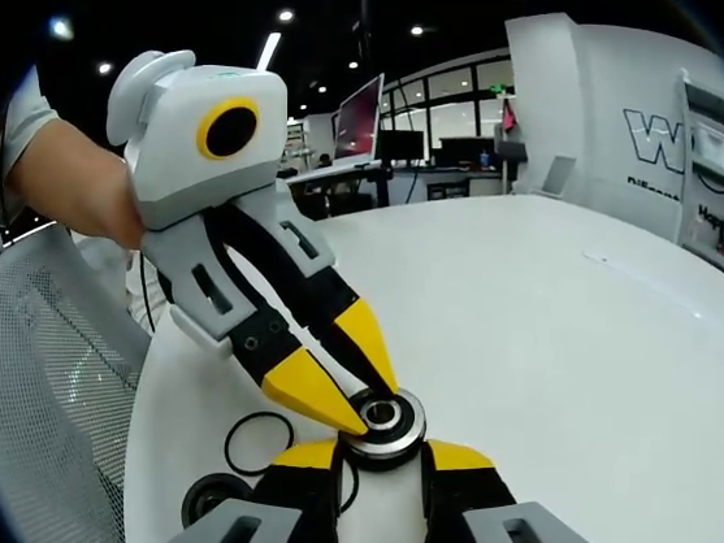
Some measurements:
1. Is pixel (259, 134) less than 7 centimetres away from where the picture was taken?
nope
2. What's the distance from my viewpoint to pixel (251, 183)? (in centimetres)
13.0
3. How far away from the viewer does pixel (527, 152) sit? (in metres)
1.889
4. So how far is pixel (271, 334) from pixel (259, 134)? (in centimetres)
8.7
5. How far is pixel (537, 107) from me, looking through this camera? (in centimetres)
165.0
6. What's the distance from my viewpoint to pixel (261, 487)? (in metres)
0.060
